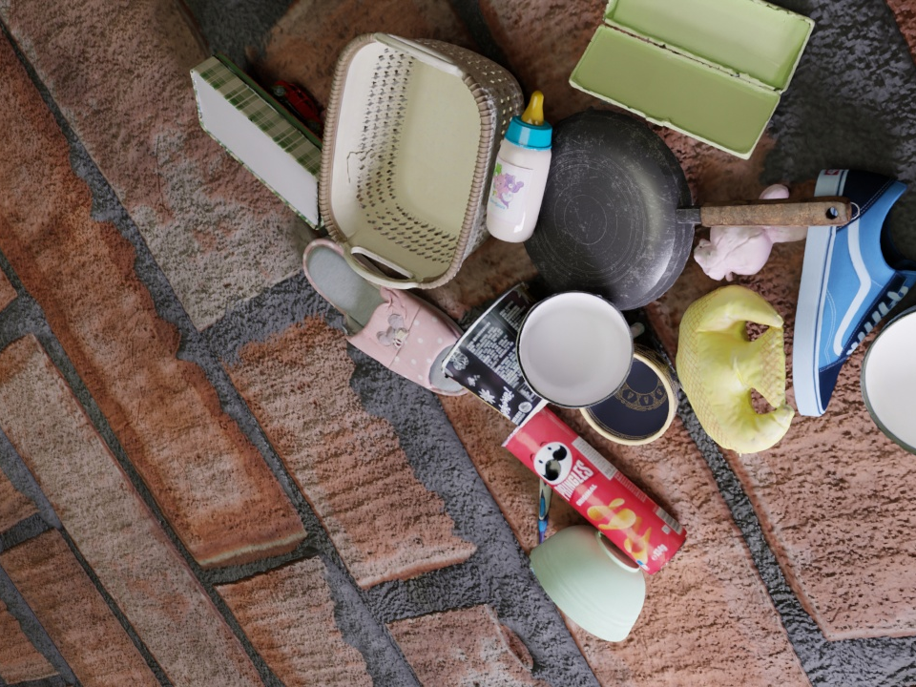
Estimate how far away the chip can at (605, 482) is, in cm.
102.3
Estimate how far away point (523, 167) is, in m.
0.81
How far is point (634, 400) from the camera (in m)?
0.92
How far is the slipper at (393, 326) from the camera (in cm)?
107.4
